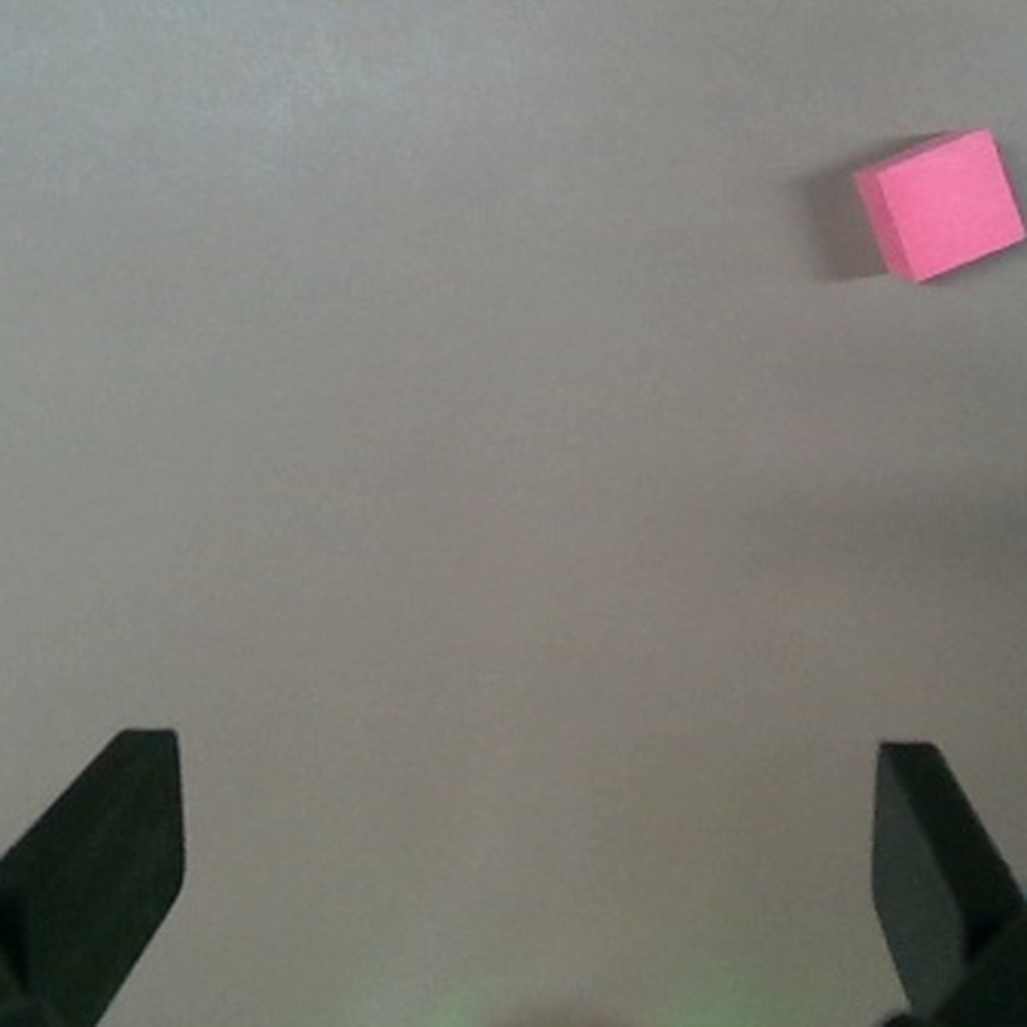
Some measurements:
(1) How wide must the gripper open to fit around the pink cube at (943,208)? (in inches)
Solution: roughly 2.7in
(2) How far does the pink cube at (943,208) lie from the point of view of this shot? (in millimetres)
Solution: roughly 586mm
